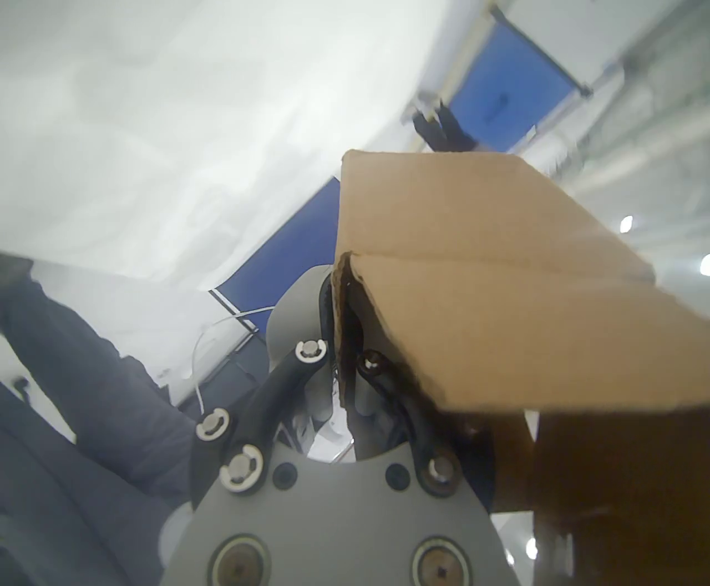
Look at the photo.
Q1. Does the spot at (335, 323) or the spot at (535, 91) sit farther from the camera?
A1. the spot at (535, 91)

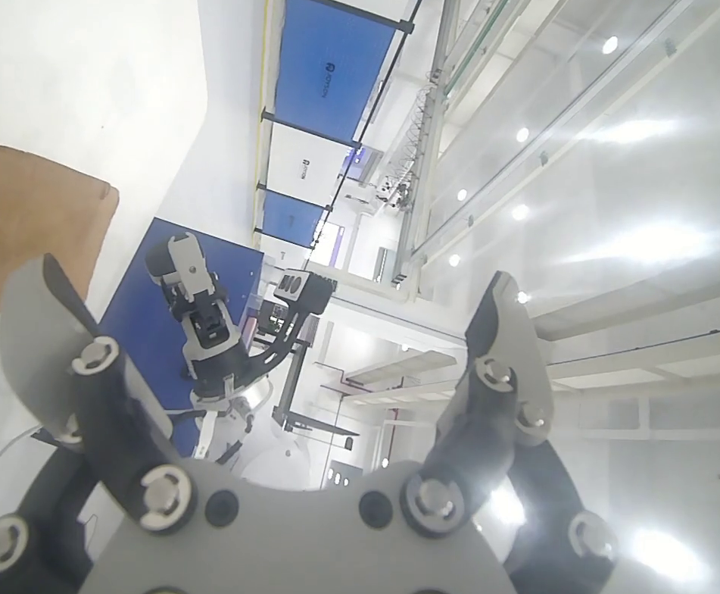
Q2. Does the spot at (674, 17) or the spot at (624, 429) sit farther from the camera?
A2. the spot at (624, 429)

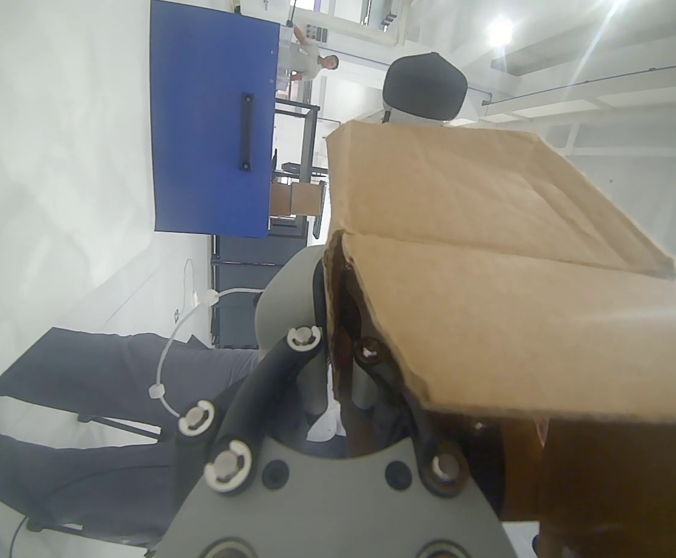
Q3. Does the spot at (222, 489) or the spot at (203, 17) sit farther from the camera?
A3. the spot at (203, 17)

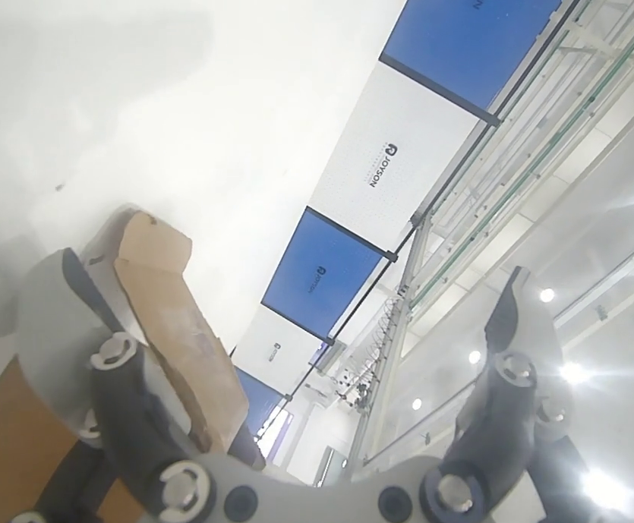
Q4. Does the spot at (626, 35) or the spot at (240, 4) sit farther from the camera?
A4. the spot at (626, 35)

